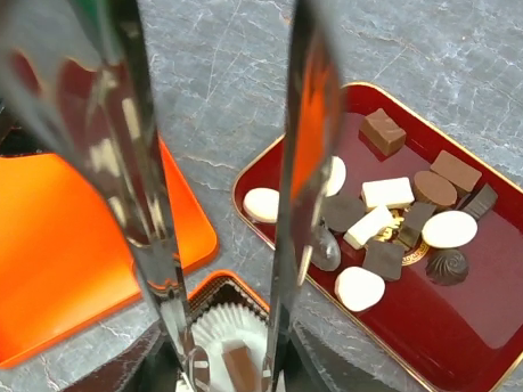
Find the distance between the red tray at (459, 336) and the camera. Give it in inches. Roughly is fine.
Close to 13 inches.
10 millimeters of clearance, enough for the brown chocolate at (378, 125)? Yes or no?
no
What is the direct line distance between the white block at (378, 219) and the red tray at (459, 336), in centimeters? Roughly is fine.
Straight line: 10 centimeters.
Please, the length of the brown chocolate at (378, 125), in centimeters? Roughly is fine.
My estimate is 4 centimeters.
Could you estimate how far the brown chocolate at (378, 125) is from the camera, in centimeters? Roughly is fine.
It's about 37 centimeters away.
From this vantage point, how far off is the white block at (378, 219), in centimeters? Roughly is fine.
It's about 34 centimeters away.
